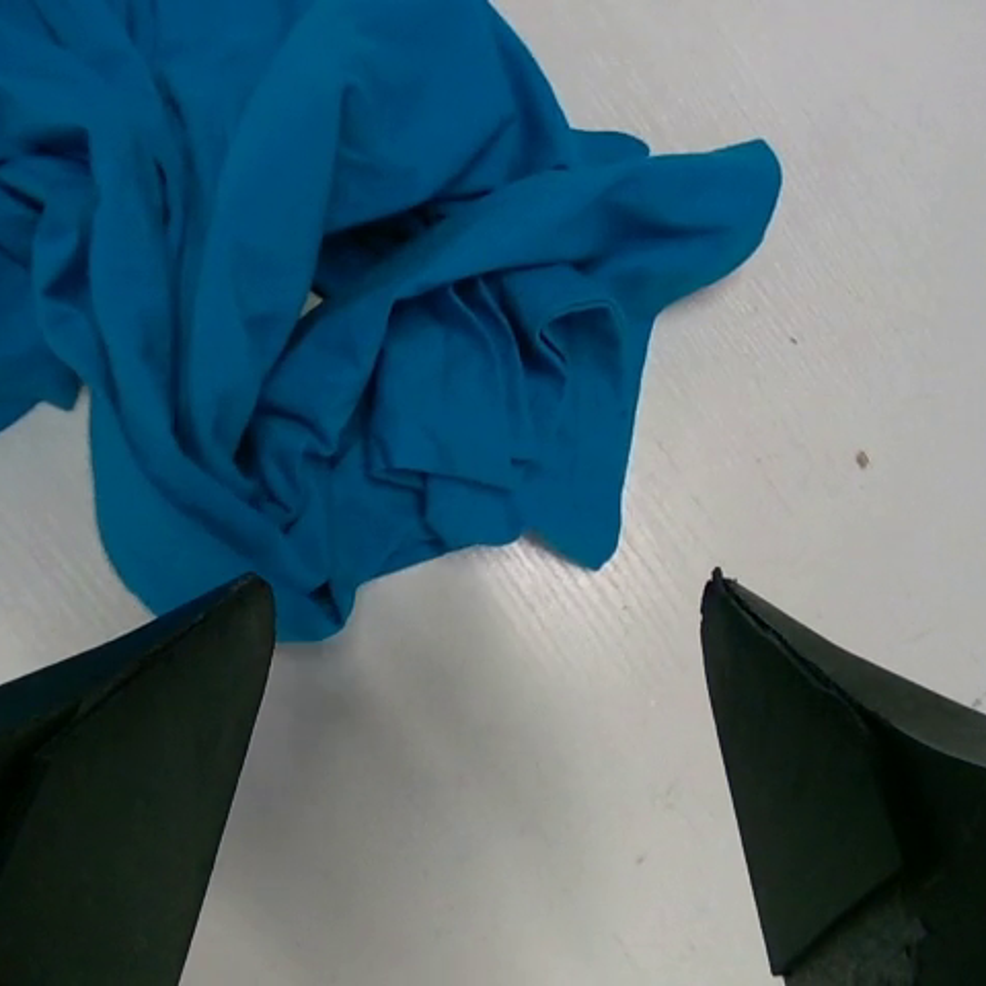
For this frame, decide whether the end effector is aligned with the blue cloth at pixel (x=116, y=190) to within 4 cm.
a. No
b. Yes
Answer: a
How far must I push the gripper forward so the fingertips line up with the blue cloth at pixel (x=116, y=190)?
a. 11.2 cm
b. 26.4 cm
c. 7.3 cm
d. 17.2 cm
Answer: a
